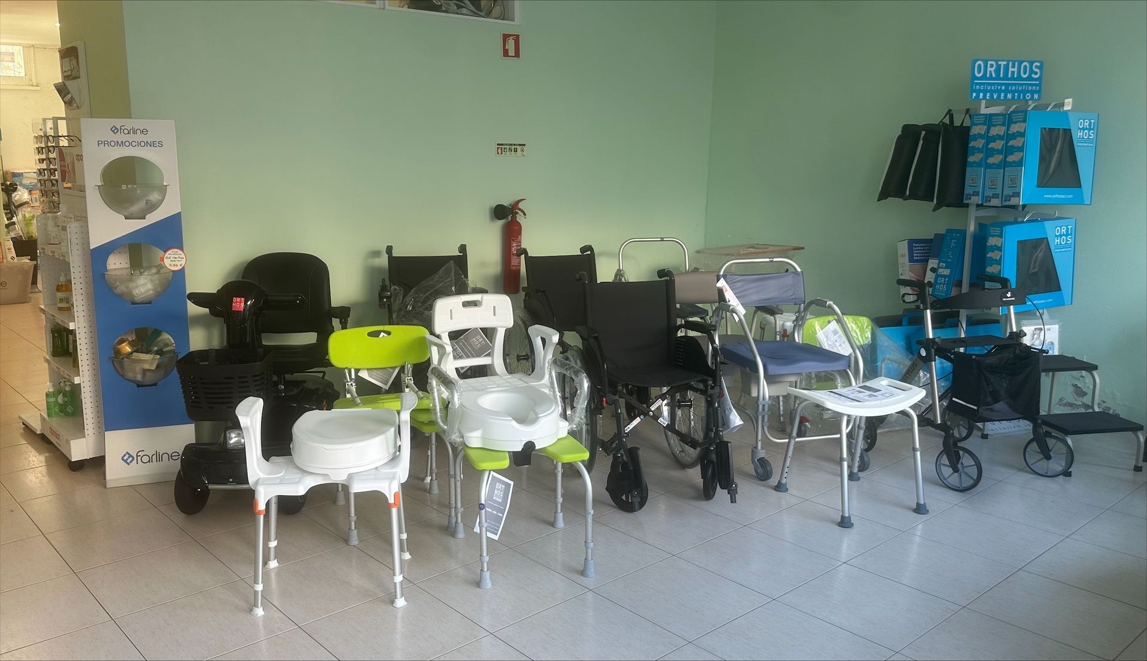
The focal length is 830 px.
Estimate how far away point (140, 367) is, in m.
4.102
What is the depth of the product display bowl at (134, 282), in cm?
406.6
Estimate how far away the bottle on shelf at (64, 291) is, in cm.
454.7
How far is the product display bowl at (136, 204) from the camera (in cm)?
405.5
